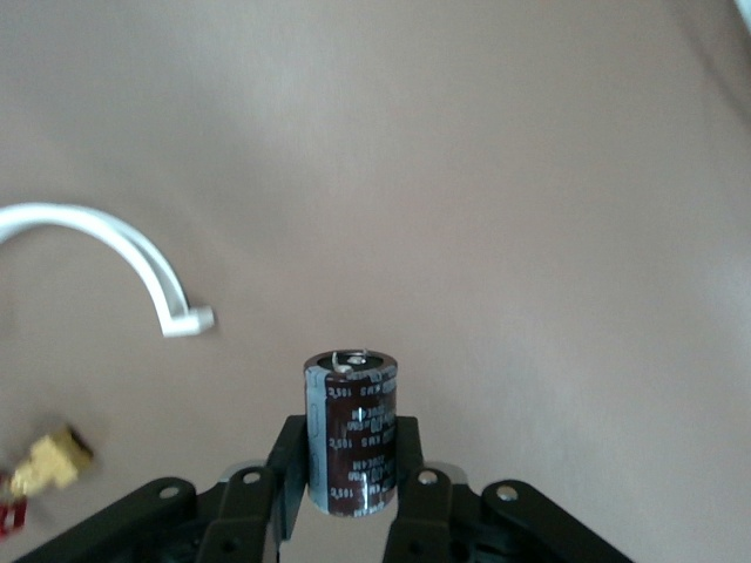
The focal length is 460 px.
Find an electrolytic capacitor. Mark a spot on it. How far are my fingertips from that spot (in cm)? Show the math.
Where the fingertips would meet: at (350, 458), depth ≈ 16.4 cm
Electrolytic capacitor: at (350, 433), depth ≈ 13.6 cm
Forward = object depth − fingertip depth = 13.6 − 16.4 = -2.8 cm
Right of the fingertips ≈ 0.2 cm
Down from the fingertips ≈ -1.8 cm
Total distance = √(forward² + right² + down²) = √((-2.8)² + 0.2² + (-1.8)²) = 3.3 cm
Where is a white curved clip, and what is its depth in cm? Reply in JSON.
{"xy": [113, 232], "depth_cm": 28.7}
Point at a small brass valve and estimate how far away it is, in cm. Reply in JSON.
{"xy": [49, 461], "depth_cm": 30.5}
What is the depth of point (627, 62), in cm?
29.5
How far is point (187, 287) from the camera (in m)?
0.31
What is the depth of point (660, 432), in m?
0.34
